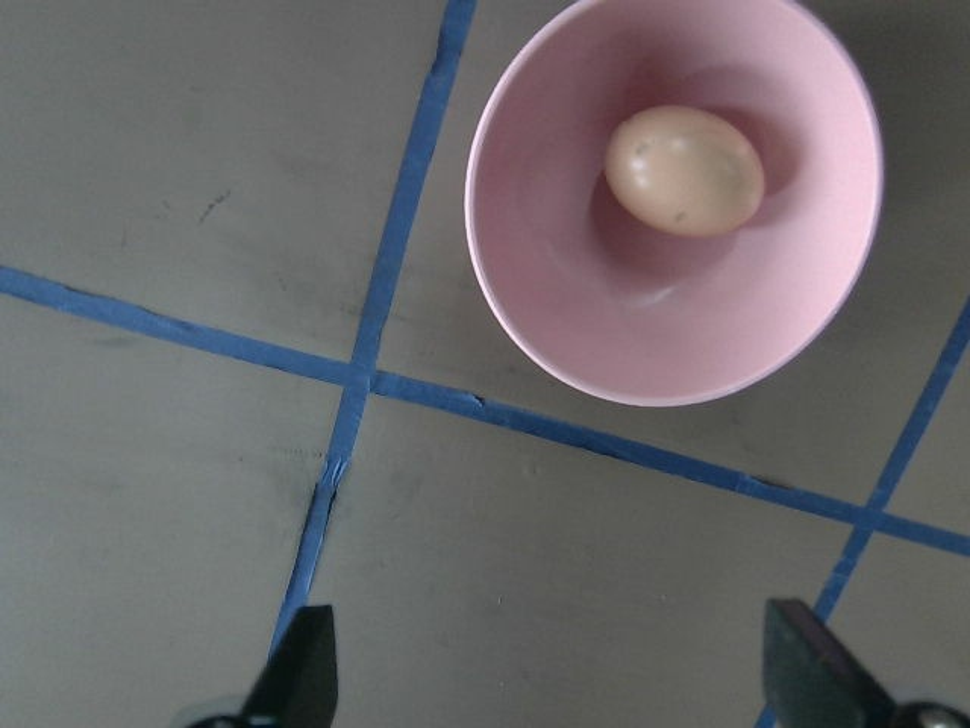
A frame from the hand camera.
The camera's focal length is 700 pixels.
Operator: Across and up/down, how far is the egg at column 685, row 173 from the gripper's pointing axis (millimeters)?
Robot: 54 mm to the right, then 114 mm up
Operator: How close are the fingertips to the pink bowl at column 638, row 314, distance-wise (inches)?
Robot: 5.6 in
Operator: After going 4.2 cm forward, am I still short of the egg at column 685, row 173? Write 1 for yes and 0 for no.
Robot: 1
